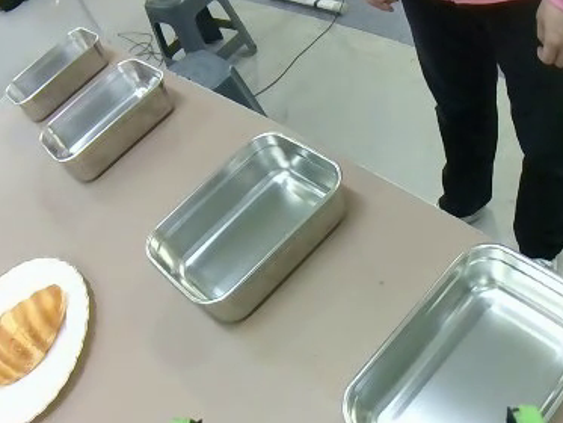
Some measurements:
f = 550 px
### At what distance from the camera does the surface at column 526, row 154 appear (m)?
1.085 meters

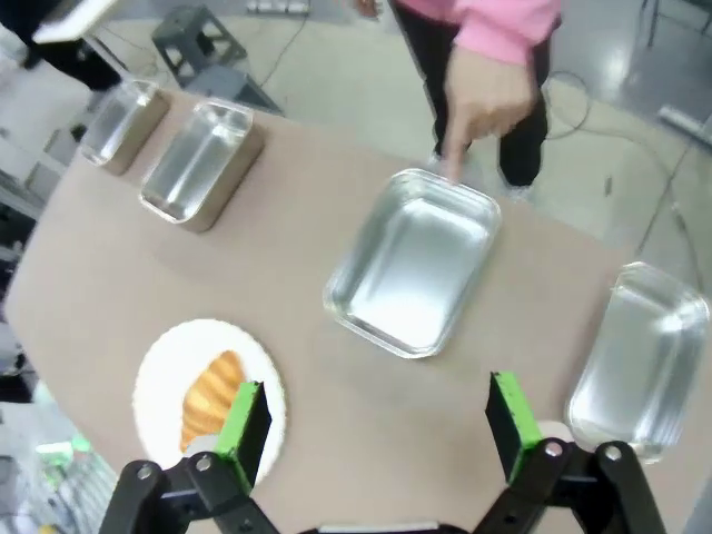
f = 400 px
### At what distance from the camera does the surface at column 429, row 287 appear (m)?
0.439 meters

